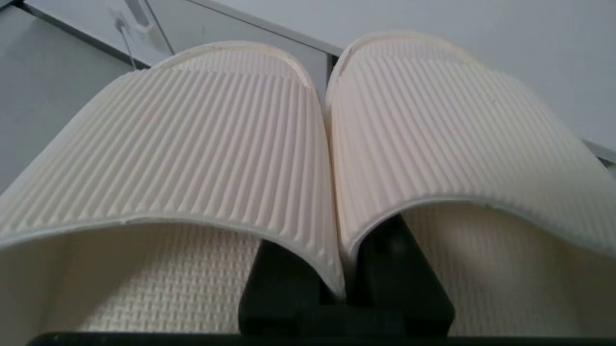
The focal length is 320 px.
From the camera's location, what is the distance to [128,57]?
4.021ft

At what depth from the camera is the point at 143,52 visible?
3.672 ft
